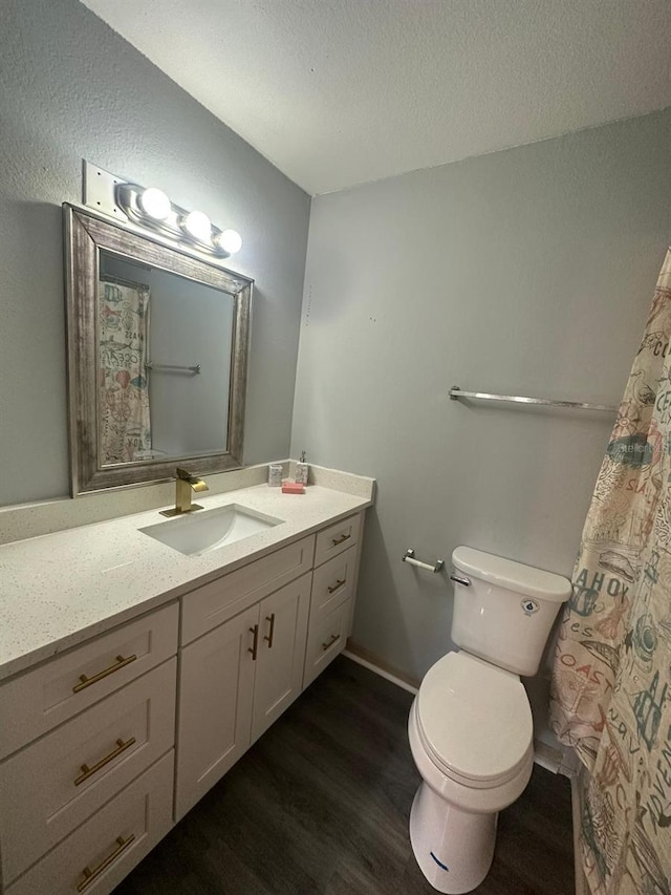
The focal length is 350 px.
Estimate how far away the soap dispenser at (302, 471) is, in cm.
186.9
